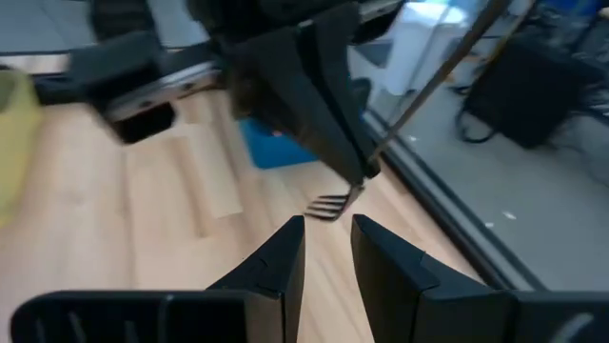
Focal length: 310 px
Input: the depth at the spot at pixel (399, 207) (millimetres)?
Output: 457
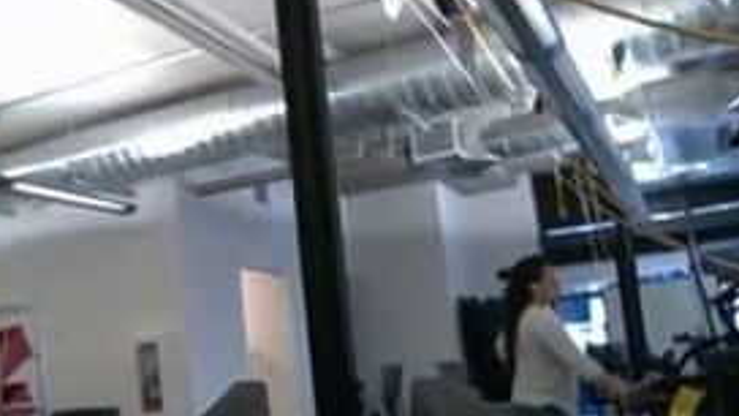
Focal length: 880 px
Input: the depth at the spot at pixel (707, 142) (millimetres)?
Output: 5542
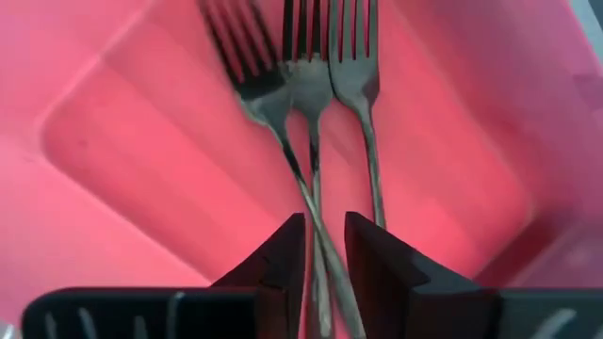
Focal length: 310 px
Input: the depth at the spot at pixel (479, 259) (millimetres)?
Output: 189
